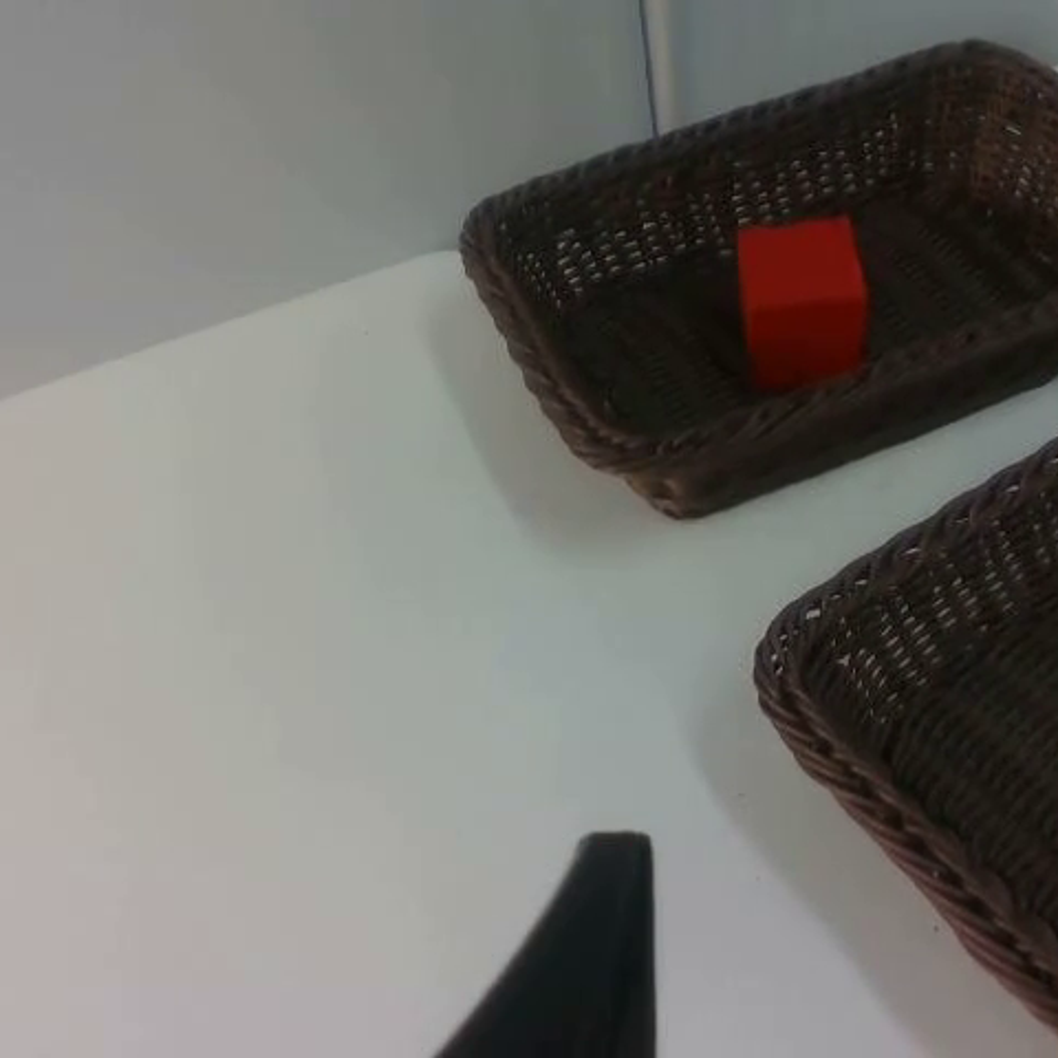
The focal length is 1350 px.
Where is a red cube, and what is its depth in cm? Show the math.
Pixel: (803, 274)
Endpoints: (744, 310), (864, 297)
Size in pixels = √((864 − 744)² + (310 − 297)²) = 121 px
True size ≈ 5.0 cm
Depth = focal length × true size ÷ size in pixels = 1350 × 5.0 ÷ 121 = 55.8 cm
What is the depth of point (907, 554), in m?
0.477
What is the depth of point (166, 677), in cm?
54.5
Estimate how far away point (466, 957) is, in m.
0.460
